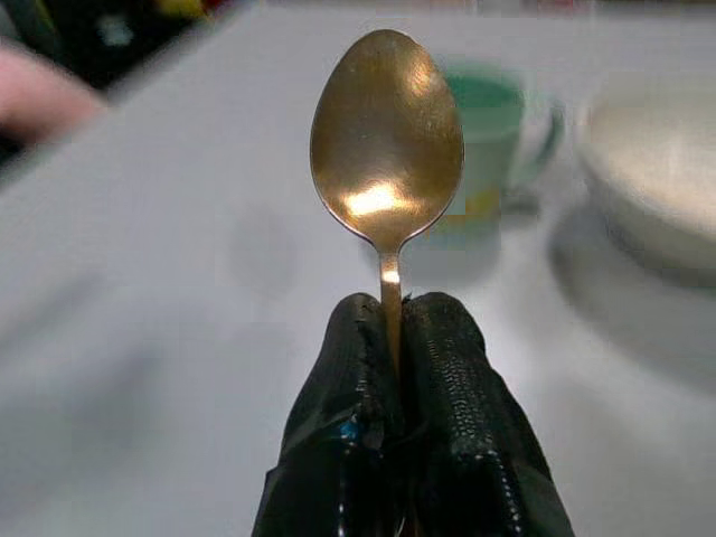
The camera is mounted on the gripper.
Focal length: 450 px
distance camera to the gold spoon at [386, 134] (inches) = 4.7
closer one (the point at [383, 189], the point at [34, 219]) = point at [383, 189]
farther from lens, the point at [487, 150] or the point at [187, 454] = point at [487, 150]
